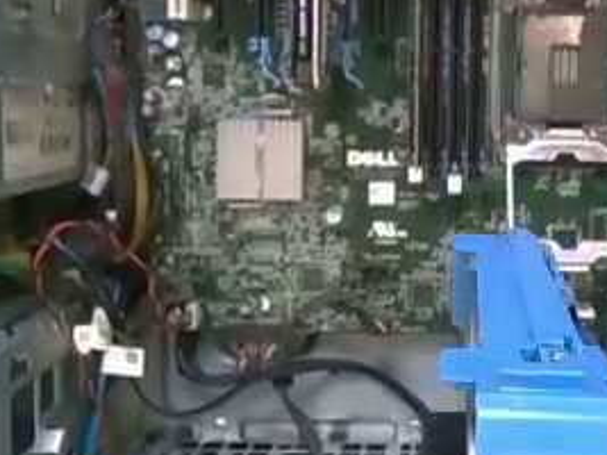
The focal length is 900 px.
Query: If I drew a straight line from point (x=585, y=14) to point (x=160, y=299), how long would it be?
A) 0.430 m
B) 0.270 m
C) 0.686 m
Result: B
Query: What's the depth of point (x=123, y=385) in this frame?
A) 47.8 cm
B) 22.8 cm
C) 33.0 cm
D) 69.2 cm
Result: A
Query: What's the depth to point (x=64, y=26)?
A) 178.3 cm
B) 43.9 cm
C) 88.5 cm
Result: B
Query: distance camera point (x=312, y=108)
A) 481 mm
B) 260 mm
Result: A
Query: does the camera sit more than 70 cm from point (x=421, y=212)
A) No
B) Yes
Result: A
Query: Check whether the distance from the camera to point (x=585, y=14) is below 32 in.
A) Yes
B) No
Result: A
